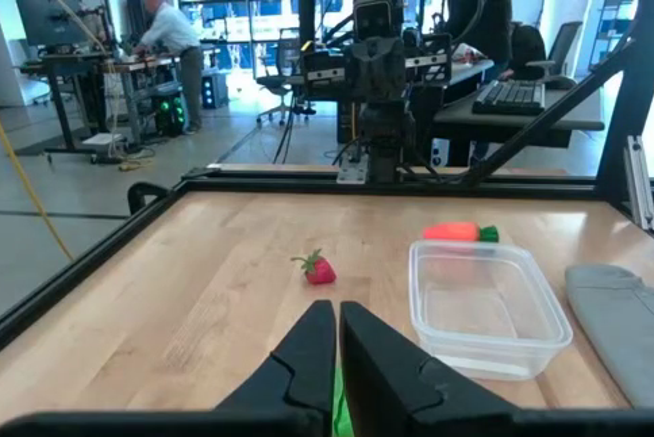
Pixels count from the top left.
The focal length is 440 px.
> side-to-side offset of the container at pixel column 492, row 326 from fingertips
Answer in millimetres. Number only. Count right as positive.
177
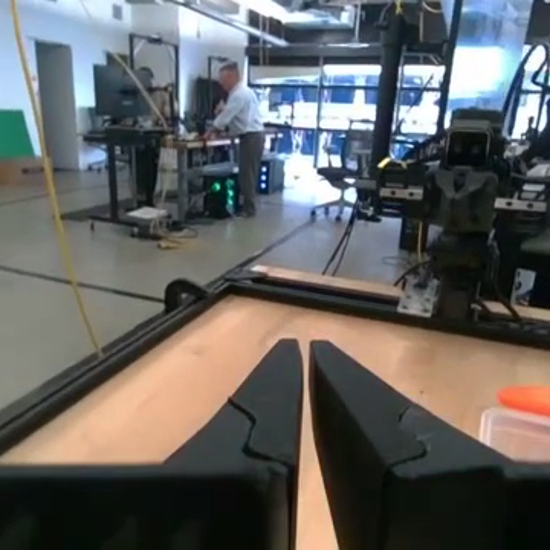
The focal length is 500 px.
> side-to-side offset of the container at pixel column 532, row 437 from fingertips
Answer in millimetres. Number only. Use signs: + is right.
225
